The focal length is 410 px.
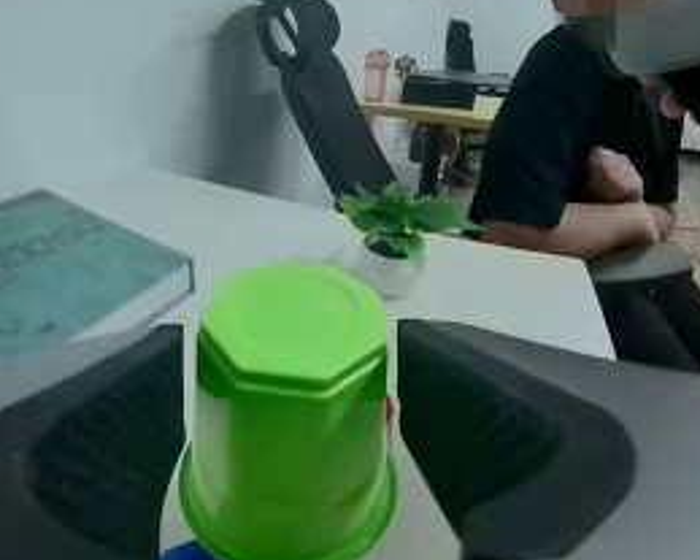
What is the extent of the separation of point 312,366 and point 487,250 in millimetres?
393

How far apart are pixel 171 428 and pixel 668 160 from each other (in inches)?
33.19

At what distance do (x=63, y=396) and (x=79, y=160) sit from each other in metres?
0.514

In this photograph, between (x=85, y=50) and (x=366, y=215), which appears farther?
(x=85, y=50)

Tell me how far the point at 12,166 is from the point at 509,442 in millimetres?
512

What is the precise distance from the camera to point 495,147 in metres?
0.558

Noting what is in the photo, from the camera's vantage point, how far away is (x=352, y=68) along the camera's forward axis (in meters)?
1.349

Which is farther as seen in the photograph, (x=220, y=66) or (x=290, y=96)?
(x=220, y=66)

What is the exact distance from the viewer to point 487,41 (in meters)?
3.597

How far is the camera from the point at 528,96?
0.524 m

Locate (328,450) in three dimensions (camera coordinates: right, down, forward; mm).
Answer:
(-4, 40, 98)

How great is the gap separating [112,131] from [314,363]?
537mm

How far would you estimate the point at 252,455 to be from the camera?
98mm

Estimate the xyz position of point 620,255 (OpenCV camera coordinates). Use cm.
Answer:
(38.8, -1.2, 55.8)

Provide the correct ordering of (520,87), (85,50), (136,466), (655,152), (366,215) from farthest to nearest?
(655,152) > (520,87) > (85,50) > (366,215) > (136,466)

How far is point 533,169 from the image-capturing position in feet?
1.680

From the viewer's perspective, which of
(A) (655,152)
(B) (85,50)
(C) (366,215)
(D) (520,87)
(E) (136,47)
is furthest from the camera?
(A) (655,152)

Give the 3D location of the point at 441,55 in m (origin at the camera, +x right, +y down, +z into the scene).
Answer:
(0.942, -2.072, 3.470)

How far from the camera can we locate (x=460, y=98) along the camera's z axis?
4.268ft

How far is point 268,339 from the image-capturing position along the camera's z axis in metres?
0.100

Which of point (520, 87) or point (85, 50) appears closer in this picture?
point (85, 50)

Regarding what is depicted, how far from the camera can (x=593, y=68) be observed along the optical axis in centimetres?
49.9

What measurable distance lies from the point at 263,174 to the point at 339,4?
0.641m
